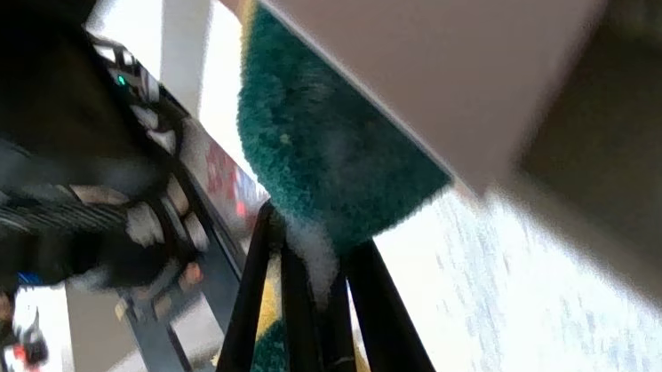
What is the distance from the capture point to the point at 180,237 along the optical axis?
51.7 cm

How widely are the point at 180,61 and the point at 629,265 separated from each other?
32.0cm

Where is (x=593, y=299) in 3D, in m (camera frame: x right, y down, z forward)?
(0.089, 0.040, 0.208)

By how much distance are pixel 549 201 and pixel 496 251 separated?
2.7cm

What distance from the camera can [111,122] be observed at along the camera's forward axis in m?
0.154

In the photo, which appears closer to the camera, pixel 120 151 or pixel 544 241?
pixel 120 151

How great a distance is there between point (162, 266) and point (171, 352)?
85 mm

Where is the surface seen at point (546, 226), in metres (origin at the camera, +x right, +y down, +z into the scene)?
(0.077, 0.015, 0.220)

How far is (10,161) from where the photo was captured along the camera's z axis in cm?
12.8

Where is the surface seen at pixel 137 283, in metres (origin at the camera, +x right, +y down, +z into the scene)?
(-0.178, 0.089, 0.502)

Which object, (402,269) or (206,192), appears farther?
(206,192)

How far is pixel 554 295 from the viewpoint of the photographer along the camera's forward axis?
22.0 centimetres

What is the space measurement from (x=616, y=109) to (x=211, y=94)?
241mm

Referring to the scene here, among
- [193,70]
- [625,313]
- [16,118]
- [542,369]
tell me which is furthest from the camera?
[193,70]

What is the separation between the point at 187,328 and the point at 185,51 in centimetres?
25.6

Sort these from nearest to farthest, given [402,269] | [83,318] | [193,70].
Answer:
[402,269]
[193,70]
[83,318]

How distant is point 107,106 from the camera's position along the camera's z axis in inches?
6.19

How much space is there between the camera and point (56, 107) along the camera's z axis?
0.469ft

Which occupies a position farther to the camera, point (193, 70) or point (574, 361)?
point (193, 70)

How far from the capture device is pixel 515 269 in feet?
0.757

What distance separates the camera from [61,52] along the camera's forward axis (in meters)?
0.155

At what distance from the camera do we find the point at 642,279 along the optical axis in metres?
0.198

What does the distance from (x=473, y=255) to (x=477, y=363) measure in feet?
0.164
